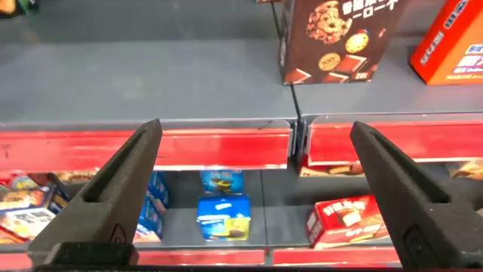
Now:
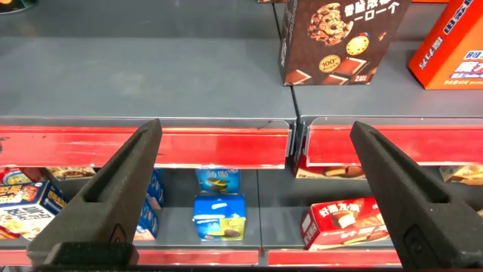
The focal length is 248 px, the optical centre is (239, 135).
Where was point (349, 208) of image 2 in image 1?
[354, 206]
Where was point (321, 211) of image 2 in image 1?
[325, 210]
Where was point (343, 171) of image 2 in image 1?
[348, 169]
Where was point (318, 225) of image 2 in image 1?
[323, 223]
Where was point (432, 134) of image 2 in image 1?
[435, 130]
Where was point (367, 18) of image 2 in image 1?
[365, 15]
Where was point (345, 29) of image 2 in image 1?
[344, 26]
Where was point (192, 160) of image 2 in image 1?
[195, 162]
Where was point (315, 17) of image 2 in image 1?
[313, 15]
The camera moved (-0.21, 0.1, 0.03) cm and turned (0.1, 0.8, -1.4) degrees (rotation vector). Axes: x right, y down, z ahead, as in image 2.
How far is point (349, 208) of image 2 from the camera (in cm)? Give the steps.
In image 1: (354, 206)
Lens distortion: small
With the camera's turn undone = (354, 206) rotated by (-0.1, -0.8, 1.4) degrees = (348, 209)
Disparity in x = 348 - 349 = -1 px, too small to triangulate
Estimated depth ~ 46.5 cm
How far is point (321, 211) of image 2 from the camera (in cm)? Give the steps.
In image 1: (325, 210)
Lens distortion: small
With the camera's turn undone = (325, 210) rotated by (-0.1, -0.8, 1.4) degrees = (319, 212)
Disparity in x = 319 - 321 = -2 px, too small to triangulate
Estimated depth ~ 46.7 cm
